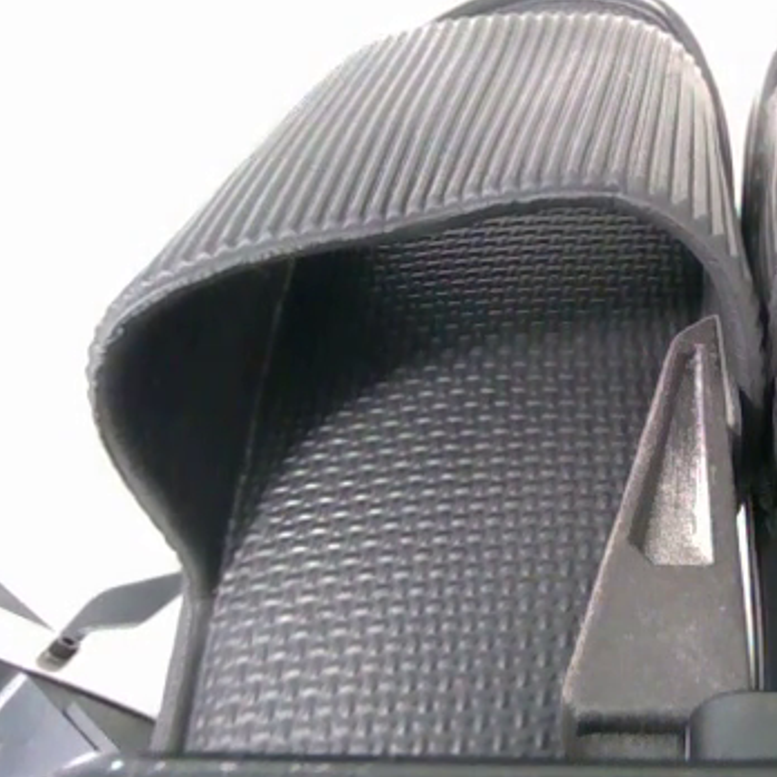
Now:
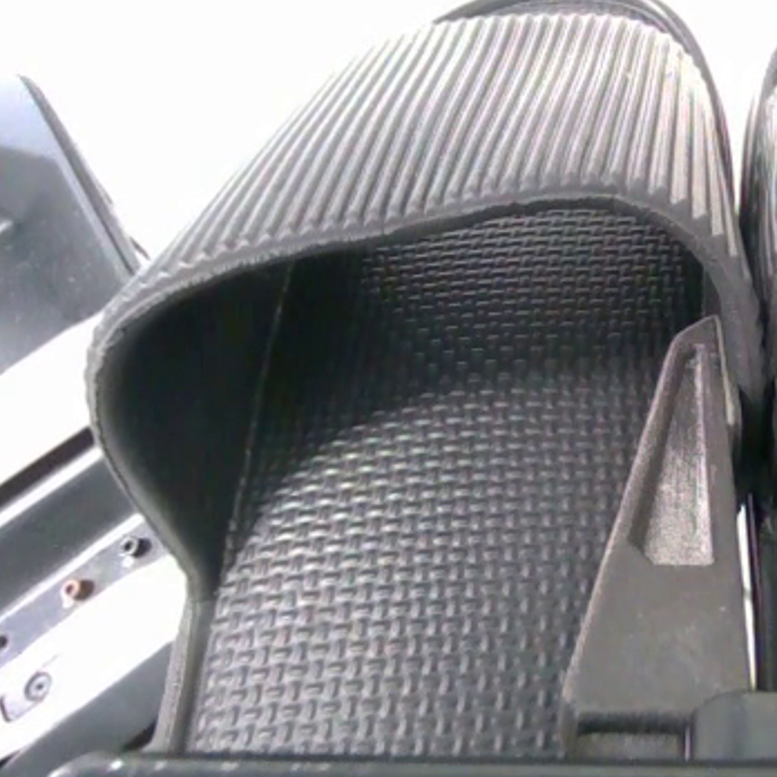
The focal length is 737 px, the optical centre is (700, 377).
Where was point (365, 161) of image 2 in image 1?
moved
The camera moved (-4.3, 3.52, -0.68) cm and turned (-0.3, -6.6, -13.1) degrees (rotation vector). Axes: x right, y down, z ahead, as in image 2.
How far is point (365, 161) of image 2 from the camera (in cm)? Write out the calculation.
Match in image 1: it moved, so can't triangulate
Estimated depth ≈ 11.5 cm
